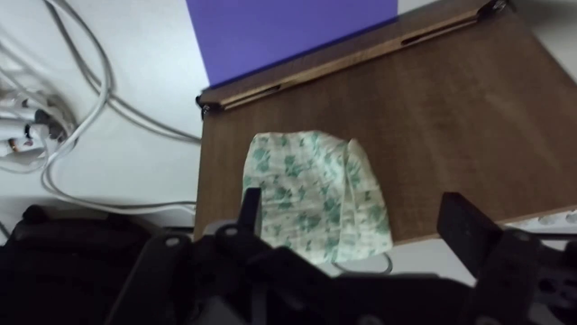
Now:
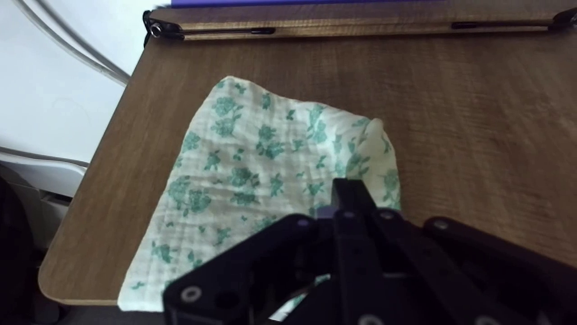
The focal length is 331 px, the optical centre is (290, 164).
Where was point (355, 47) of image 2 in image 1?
[338, 78]
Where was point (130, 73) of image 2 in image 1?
[199, 137]
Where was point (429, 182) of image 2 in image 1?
[396, 166]
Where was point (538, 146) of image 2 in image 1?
[469, 121]
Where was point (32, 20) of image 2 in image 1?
[132, 123]
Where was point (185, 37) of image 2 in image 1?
[225, 108]
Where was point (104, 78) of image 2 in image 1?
[185, 145]
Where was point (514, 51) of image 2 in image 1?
[454, 46]
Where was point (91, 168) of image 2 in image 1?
[198, 208]
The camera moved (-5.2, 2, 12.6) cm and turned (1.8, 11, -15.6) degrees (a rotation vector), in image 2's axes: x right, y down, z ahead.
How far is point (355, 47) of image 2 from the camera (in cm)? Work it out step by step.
In image 1: (338, 78)
Lens distortion: small
With the camera's turn undone = (338, 78) rotated by (-1.8, -11, 15.6) degrees = (294, 97)
Shift in x = 294 - 355 = -61 px
Pixels from centre = 294 - 290 = 4 px
Depth = (focal length × move right - pixels from centre × move ahead) / shift = (331 × (-5.2) - 4 × 12.6) / (-61) = (-1721.2 - 50.4) / (-61) = -1771.6 / (-61) = 29.0 cm
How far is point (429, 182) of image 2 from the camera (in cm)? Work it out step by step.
In image 1: (396, 166)
Lens distortion: small
With the camera's turn undone = (396, 166) rotated by (-1.8, -11, 15.6) degrees = (324, 195)
Shift in x = 324 - 429 = -105 px
Pixels from centre = 324 - 290 = 34 px
Depth = (focal length × move right - pixels from centre × move ahead) / shift = (331 × (-5.2) - 34 × 12.6) / (-105) = (-1721.2 - 428.4) / (-105) = -2149.6 / (-105) = 20.5 cm
